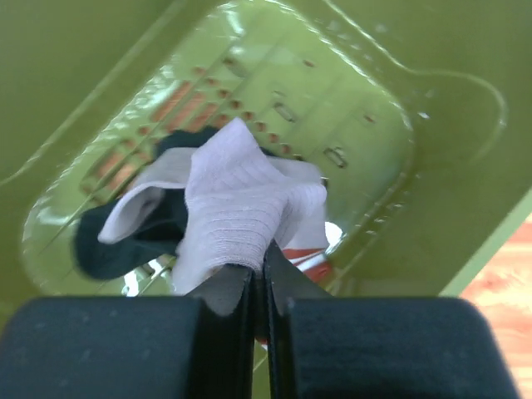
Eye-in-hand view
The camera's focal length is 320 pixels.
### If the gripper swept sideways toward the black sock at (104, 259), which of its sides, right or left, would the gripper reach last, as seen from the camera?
left

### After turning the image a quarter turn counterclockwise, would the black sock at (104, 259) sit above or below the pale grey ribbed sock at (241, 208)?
below

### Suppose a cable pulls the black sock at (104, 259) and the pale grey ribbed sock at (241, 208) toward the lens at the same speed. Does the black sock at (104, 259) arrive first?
no

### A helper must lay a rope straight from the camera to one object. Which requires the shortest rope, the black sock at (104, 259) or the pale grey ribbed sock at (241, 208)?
the pale grey ribbed sock

